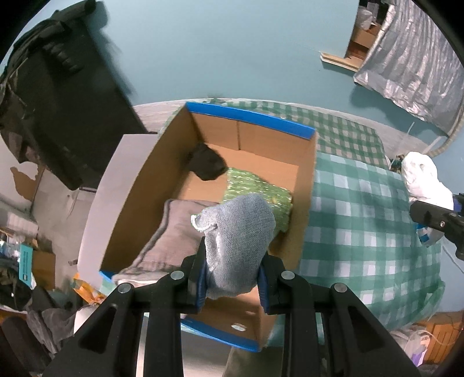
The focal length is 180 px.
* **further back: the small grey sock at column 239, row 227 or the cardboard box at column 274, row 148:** cardboard box
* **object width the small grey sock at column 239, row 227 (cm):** 3.8
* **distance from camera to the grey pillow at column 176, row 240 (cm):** 17.9
